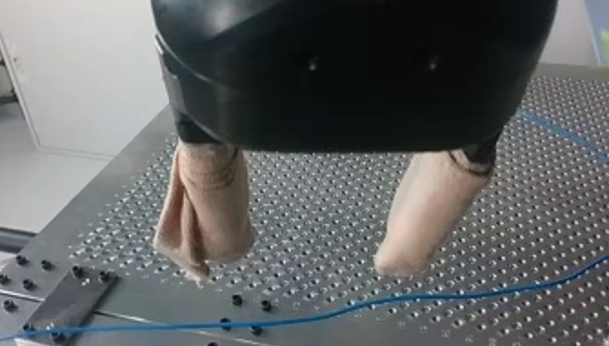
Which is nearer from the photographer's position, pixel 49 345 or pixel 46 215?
pixel 49 345

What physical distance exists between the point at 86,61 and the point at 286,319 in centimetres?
156.7

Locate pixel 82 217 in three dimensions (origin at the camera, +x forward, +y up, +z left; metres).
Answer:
(0.639, -0.052, 0.259)

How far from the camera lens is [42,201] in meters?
1.782

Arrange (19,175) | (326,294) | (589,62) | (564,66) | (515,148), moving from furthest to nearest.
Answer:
(19,175), (589,62), (564,66), (515,148), (326,294)

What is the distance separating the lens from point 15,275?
1.831 ft

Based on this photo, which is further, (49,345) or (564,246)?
(564,246)

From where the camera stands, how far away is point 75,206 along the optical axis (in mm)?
657

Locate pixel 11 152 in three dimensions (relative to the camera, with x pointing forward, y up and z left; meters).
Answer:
(2.037, 0.077, 1.083)

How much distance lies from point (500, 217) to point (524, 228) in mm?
28

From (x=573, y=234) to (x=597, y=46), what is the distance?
22.35 inches

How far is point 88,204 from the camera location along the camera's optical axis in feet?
2.171

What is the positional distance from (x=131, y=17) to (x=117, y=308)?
137.8 centimetres

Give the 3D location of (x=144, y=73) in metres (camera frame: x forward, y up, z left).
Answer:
(1.806, 0.321, 0.520)

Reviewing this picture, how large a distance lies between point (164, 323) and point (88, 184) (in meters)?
0.269

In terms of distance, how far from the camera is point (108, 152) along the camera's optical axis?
2.009 meters

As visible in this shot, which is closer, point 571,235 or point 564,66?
point 571,235

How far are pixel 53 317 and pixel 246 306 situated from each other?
17.9cm

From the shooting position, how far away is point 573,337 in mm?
490

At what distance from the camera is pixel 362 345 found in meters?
0.484

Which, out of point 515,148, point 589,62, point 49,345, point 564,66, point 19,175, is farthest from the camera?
point 19,175

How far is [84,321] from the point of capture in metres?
0.505

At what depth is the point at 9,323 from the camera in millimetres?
506
